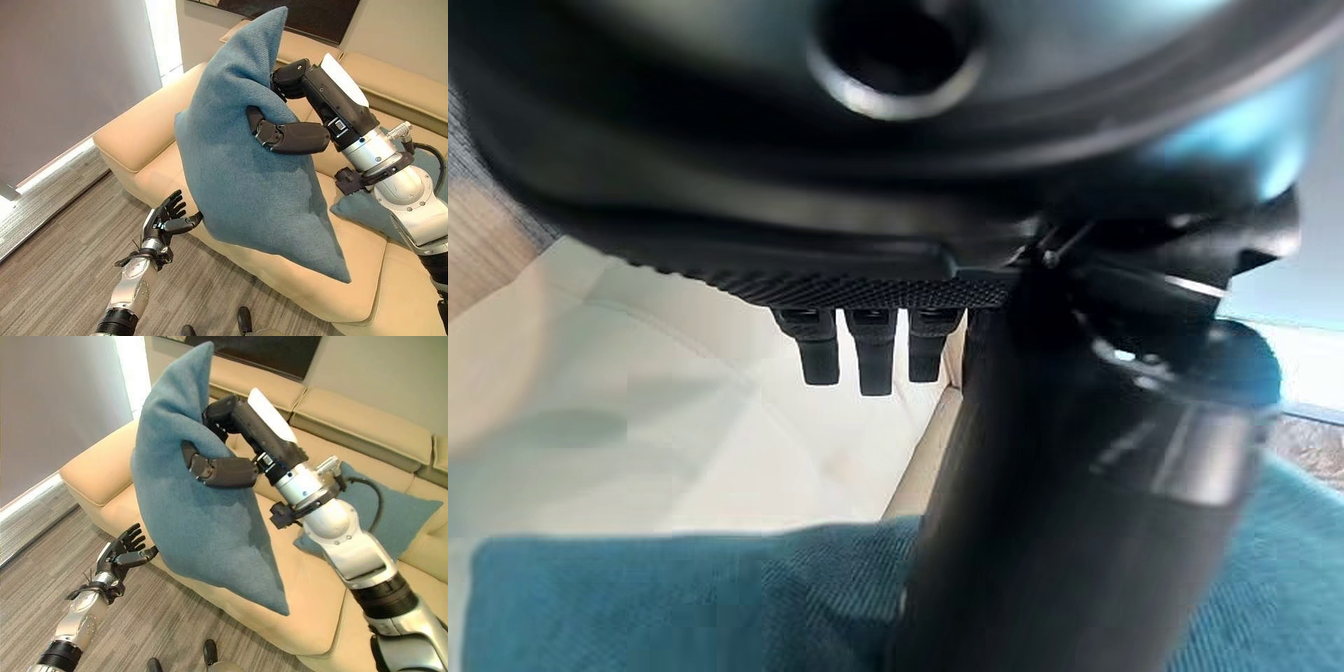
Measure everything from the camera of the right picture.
**Question:** Which of the point at (877, 246) and the point at (873, 620) is at the front, depth-wise? Answer in JSON.
**Answer:** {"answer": "point at (877, 246)"}

**Question:** Where along the depth axis is the point at (952, 486), counting from the camera? Give it in cm. Answer in JSON.
**Answer:** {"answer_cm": 7.4}

**Question:** Tell me how far into the scene the point at (1010, 502) sits, measured from the camera. Give it in cm. Answer in JSON.
**Answer:** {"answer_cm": 6.3}

**Question:** By what amount is the point at (629, 370) deeper than the point at (697, 542)? Give it in cm. Answer in JSON.
**Answer:** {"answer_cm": 27.2}

**Question:** I'm wondering how far the point at (465, 46) is from the point at (1010, 502). Give it in cm. Answer in JSON.
**Answer:** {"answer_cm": 8.2}

**Question:** Estimate the distance from the camera to the point at (465, 46). Give it in cm. Answer in JSON.
**Answer:** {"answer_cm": 4.0}

